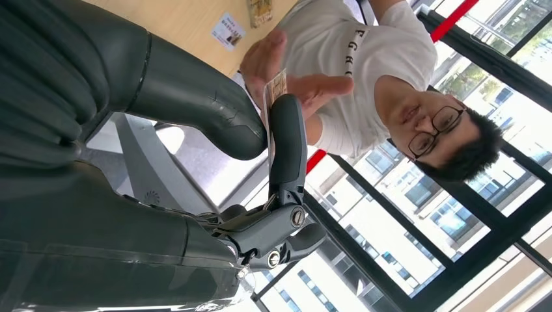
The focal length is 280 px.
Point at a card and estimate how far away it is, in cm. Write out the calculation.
Location: (228, 32)
Opposite edges: (219, 42), (237, 23)
Size in pixels = √((237 - 219)² + (42 - 23)²) = 26 px
Physical size ≈ 5.4 cm
Distance = focal length · physical size / size in pixels = 280 · 5.4 / 26 = 58.2 cm
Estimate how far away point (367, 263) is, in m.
3.110
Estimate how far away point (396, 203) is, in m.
3.385
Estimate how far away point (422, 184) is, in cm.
333.4
